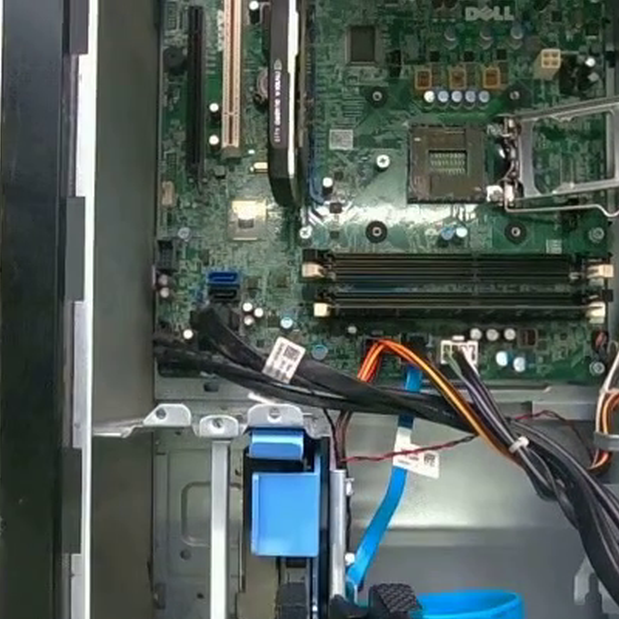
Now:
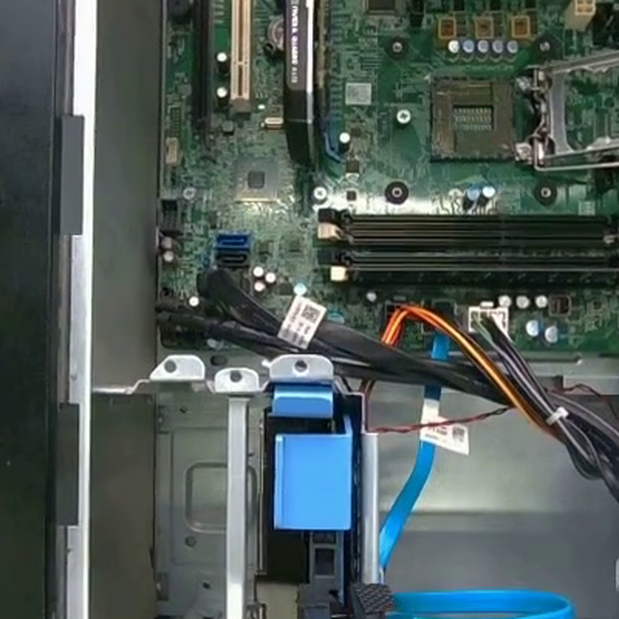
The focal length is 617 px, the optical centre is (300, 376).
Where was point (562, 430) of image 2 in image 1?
[522, 458]
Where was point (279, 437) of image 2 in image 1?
[255, 475]
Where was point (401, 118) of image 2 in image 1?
[381, 162]
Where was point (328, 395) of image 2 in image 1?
[299, 440]
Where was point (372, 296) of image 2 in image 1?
[352, 329]
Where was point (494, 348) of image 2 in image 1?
[463, 381]
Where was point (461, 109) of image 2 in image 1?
[437, 154]
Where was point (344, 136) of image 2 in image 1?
[327, 181]
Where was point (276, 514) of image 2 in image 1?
[252, 542]
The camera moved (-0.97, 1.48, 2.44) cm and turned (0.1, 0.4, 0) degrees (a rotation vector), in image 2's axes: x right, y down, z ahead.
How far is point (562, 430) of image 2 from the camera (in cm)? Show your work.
Same point in image 1: (522, 458)
Lens distortion: small
With the camera's turn undone = (522, 458) rotated by (-0.1, -0.4, 0) degrees = (517, 459)
Shift in x = 517 - 562 = -45 px
Pixels from centre = 517 - 300 = 217 px
Depth = (focal length * move right - pixels from centre * move ahead) / shift = (617 * (-0.97) - 217 * 2.44) / (-45) = (-598.49 - 529.48) / (-45) = -1127.97 / (-45) = 25.1 cm
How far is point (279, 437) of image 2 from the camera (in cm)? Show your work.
Same point in image 1: (255, 475)
Lens distortion: small
With the camera's turn undone = (255, 475) rotated by (-0.1, -0.4, 0) degrees = (251, 476)
Shift in y = 476 - 437 = 39 px
Pixels from centre = 476 - 376 = 100 px
Depth = (focal length * move down - pixels from centre * move ahead) / shift = (617 * 1.48 - 100 * 2.44) / 39 = (913.16 - 244) / 39 = 669.16 / 39 = 17.2 cm
